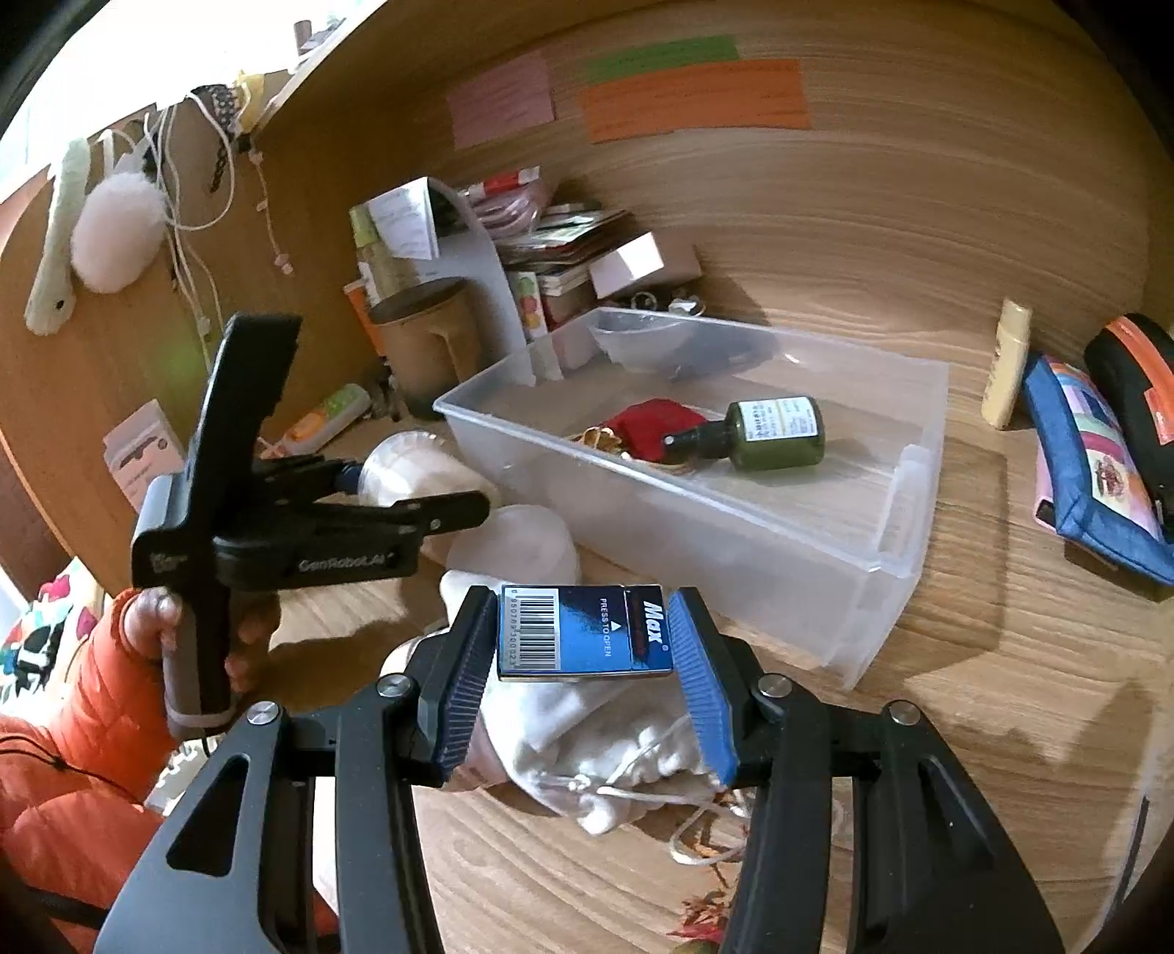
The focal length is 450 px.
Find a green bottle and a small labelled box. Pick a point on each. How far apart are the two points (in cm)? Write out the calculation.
Green bottle: at (780, 432), depth ≈ 23.1 cm
Small labelled box: at (654, 260), depth ≈ 32.3 cm
Gap in the image plane ≈ 15.8 cm
Depth gap = 32.3 - 23.1 = 9.2 cm
Straight-line distance = √(gap in the image plane² + depth gap²) = √(15.8² + 9.2²) = 18.3 cm
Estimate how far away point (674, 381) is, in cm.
34.5
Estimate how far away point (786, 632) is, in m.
0.17
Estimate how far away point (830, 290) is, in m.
0.32
